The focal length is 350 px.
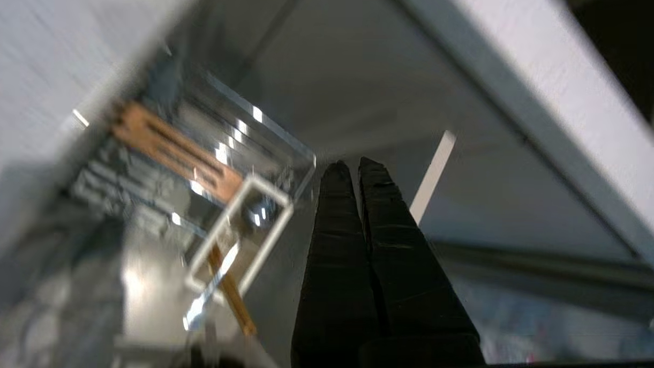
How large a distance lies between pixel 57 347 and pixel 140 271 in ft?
0.821

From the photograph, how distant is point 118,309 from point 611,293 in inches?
43.26

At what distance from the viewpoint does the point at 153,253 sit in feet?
3.093

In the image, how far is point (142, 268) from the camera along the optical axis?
93.2 centimetres

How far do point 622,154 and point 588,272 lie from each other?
0.324 metres

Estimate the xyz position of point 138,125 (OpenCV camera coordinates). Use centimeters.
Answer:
(-23.0, -7.2, 42.3)

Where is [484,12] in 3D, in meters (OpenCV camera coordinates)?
(0.150, -0.164, 0.332)

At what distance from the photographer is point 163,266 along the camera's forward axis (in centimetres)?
95.1

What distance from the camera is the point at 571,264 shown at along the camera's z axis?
674 mm

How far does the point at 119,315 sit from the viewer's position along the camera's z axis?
2.965 feet

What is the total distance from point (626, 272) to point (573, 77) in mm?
419

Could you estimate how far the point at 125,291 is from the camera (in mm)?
912

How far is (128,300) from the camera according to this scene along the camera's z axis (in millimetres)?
917

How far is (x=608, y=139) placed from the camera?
0.413 meters

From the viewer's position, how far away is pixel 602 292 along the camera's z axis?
609 mm

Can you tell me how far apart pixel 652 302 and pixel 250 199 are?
0.652m

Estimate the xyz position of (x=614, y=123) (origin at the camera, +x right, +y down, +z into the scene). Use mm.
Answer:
(350, -74, 421)
